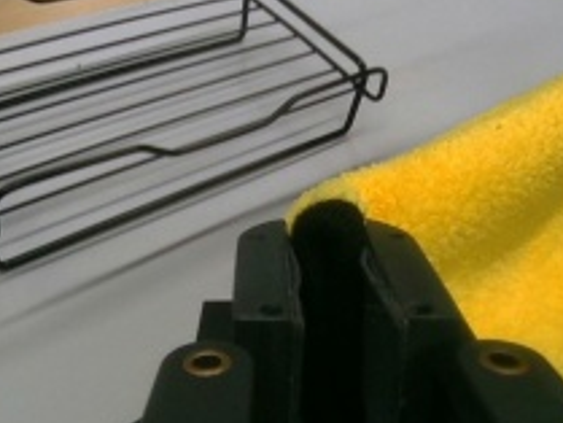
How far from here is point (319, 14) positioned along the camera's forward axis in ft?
1.401

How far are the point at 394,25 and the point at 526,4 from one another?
0.435 feet

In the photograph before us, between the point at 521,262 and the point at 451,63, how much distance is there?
0.305m

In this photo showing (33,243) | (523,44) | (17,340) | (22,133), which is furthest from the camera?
(523,44)

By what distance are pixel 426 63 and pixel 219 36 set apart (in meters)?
0.140

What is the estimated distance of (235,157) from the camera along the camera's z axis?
12.20 inches

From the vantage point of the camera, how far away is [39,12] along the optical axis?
0.413m

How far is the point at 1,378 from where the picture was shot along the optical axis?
0.209m

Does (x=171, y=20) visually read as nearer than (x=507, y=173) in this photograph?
No

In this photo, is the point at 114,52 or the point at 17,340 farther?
the point at 114,52

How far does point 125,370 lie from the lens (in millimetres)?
219

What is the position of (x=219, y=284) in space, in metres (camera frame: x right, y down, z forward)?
(-0.027, 0.032, 0.252)

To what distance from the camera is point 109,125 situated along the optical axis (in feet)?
1.029

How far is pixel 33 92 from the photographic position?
324mm

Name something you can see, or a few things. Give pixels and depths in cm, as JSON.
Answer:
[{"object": "rack", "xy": [136, 103], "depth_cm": 33.0}]

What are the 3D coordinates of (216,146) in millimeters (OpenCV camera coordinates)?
(-35, -34, 315)

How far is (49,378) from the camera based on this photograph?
21.2cm

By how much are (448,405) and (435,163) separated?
0.052 meters
